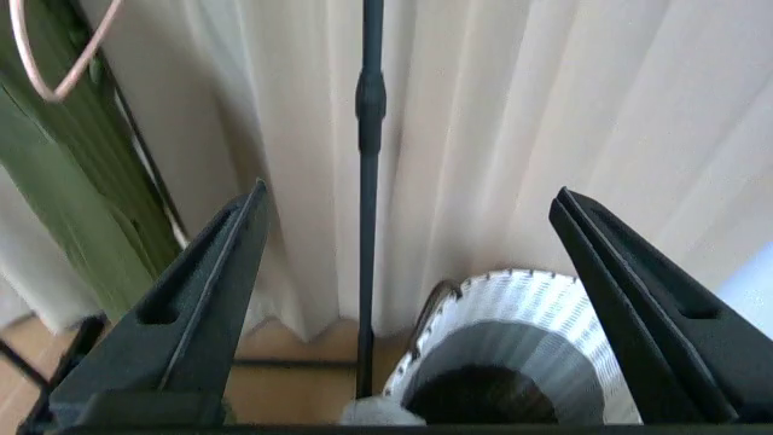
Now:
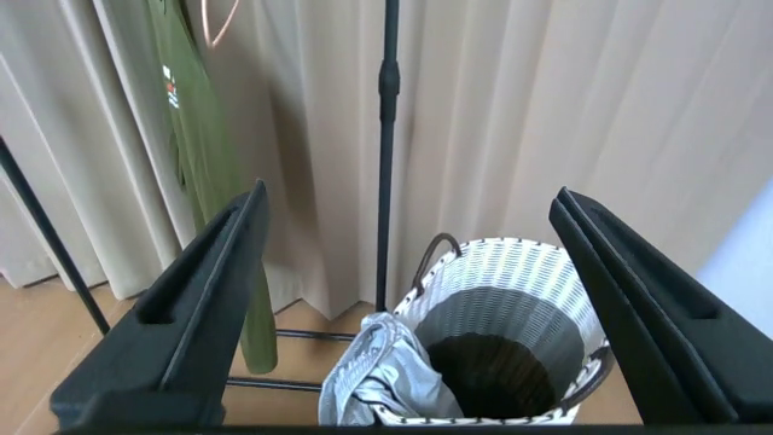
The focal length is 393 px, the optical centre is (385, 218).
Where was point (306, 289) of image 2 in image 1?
[278, 309]
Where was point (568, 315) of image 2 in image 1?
[581, 350]
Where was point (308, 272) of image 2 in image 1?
[279, 292]
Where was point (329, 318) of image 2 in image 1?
[305, 340]
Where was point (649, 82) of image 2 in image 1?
[699, 89]
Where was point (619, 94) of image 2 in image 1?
[659, 103]
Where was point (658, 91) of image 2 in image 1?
[708, 99]
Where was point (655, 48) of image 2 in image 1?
[715, 48]
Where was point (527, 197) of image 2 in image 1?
[535, 214]
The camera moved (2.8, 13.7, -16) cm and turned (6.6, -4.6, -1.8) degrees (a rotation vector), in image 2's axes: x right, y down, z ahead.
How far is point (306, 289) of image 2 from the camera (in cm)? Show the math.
Same point in image 1: (278, 309)
Lens distortion: small
Corrected for the turn = (278, 309) rotated by (-6.6, 4.6, 1.8) degrees = (305, 353)
Parallax in y = 353 - 289 = 64 px
Pixels from centre = 353 - 218 = 135 px
Depth = (focal length * move down - pixels from centre * move ahead) / parallax = (393 * 13.7 - 135 * (-16)) / 64 = (5384.1 - (-2160)) / 64 = 7544.1 / 64 = 117.9 cm
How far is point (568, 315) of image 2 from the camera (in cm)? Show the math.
Same point in image 1: (581, 350)
Lens distortion: small
Corrected for the turn = (581, 350) rotated by (-6.6, 4.6, 1.8) degrees = (628, 418)
Parallax in y = 418 - 315 = 103 px
Pixels from centre = 418 - 218 = 200 px
Depth = (focal length * move down - pixels from centre * move ahead) / parallax = (393 * 13.7 - 200 * (-16)) / 103 = (5384.1 - (-3200)) / 103 = 8584.1 / 103 = 83.3 cm
